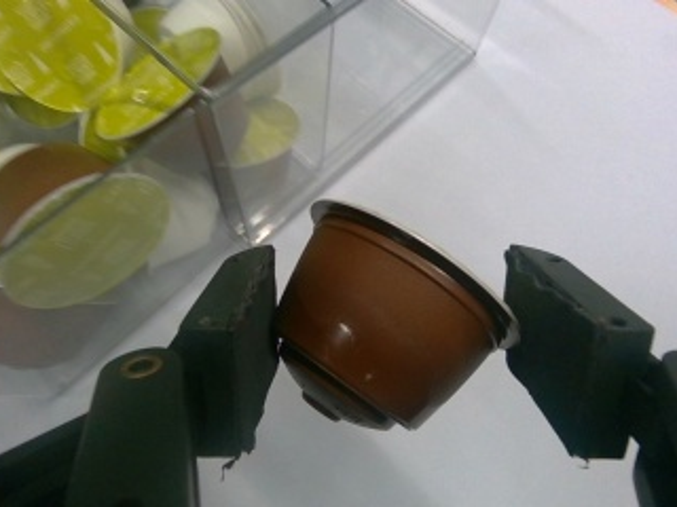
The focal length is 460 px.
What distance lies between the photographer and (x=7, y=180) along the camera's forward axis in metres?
0.132

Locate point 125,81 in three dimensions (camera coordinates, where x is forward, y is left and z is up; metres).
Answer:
(0.168, 0.077, 0.062)

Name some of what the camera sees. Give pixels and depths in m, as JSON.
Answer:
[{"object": "brown coffee capsule", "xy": [392, 324], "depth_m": 0.077}]

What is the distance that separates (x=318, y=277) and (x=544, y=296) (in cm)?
4.0

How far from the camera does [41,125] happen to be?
0.655 ft

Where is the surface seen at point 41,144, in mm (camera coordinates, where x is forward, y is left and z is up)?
(141, 90, 33)

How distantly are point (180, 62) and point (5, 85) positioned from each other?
7.6cm

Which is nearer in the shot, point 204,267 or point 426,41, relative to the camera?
point 204,267

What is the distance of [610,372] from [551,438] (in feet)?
0.524

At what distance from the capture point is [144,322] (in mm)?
210

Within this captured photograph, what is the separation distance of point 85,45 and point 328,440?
0.594 feet

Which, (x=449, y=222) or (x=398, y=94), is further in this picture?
(x=398, y=94)

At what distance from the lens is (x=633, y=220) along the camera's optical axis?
9.71 inches

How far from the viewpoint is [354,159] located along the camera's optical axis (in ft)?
0.817

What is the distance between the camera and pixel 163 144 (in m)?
0.128

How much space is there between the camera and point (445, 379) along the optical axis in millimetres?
80

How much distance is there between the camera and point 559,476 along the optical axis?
19.7cm

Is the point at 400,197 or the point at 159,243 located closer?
the point at 159,243
